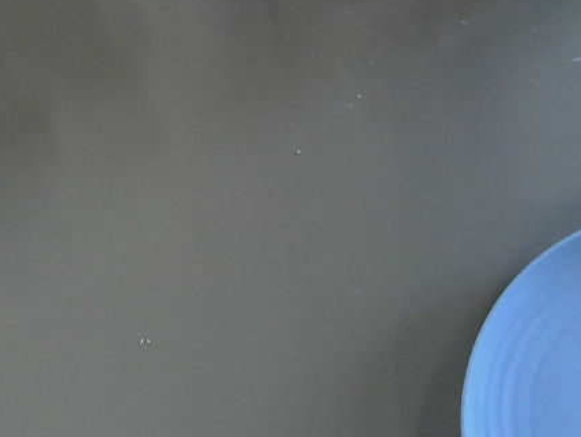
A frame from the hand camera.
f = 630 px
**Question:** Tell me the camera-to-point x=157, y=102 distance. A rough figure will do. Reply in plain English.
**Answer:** 37cm, roughly.

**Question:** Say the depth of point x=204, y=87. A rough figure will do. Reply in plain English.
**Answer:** Somewhere near 37cm.

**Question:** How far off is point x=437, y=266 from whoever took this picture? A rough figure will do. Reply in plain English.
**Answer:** Depth: 37cm.

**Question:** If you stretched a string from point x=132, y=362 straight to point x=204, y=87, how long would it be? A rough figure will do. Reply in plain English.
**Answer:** Straight line: 17cm.

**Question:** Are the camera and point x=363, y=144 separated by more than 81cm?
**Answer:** no

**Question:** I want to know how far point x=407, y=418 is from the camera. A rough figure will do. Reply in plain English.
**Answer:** The depth is 36cm.

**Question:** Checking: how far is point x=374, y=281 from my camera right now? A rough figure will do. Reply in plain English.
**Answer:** Depth: 37cm.

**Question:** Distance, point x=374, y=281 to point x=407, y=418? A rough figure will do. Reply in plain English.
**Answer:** About 8cm apart.

